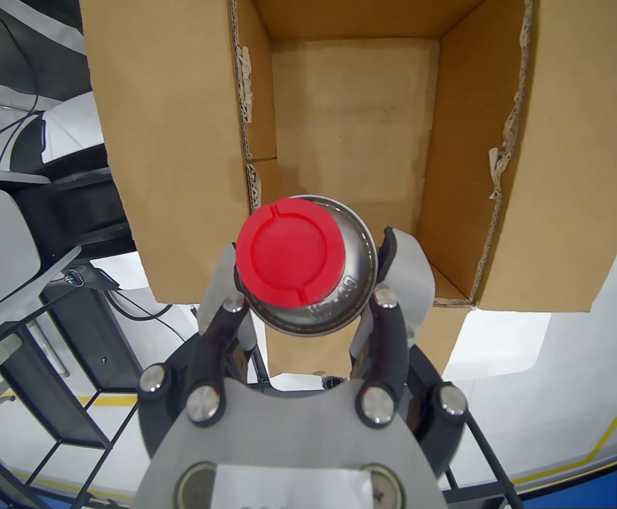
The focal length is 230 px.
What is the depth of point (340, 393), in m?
0.061
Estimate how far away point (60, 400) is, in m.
0.916
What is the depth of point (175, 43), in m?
0.163
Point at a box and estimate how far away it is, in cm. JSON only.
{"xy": [461, 124], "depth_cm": 24.6}
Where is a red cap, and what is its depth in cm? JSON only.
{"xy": [290, 248], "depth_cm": 8.1}
